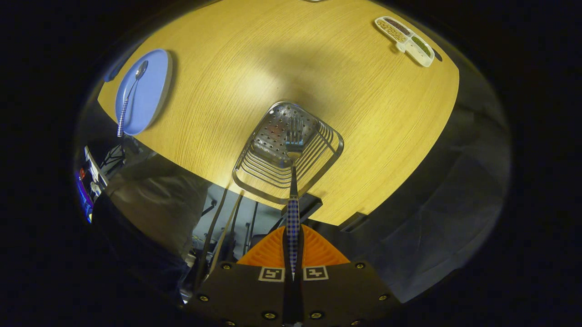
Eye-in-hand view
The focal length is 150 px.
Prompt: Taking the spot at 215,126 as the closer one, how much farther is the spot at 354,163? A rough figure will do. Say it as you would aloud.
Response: seven centimetres

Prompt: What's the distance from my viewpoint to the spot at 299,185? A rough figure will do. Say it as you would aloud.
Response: twenty-nine centimetres

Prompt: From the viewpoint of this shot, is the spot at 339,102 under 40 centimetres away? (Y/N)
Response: Y

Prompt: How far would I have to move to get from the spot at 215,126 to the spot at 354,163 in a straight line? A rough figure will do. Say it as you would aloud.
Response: twenty-six centimetres

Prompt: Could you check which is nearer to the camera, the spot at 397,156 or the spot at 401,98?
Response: the spot at 401,98

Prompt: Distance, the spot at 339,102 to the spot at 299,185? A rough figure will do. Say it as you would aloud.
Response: eighteen centimetres

